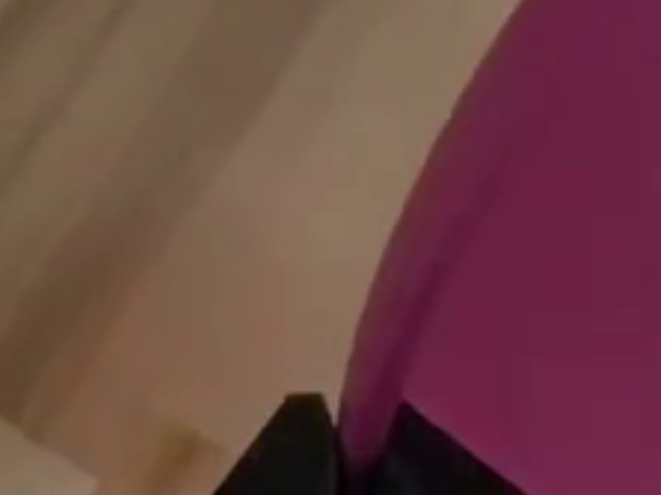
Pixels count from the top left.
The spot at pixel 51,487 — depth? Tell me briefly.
From the lens, the spot at pixel 51,487 is about 26.1 centimeters away.
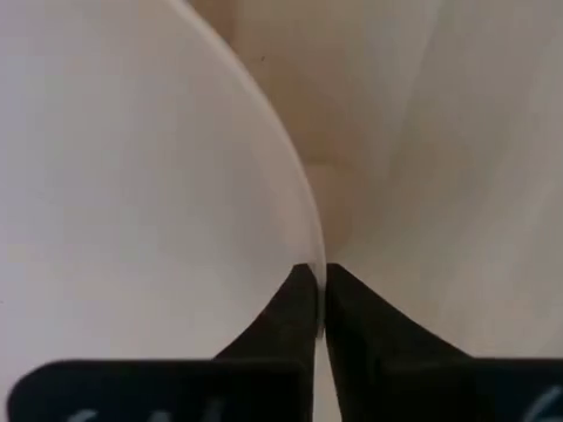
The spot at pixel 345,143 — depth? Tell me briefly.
From the lens, the spot at pixel 345,143 is about 10.6 centimeters away.
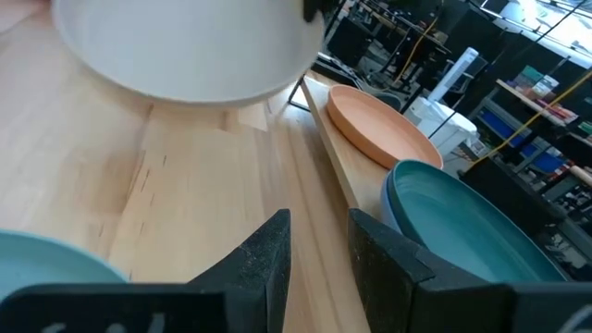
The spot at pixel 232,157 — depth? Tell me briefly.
From the lens, the spot at pixel 232,157 is about 30.4 centimeters away.
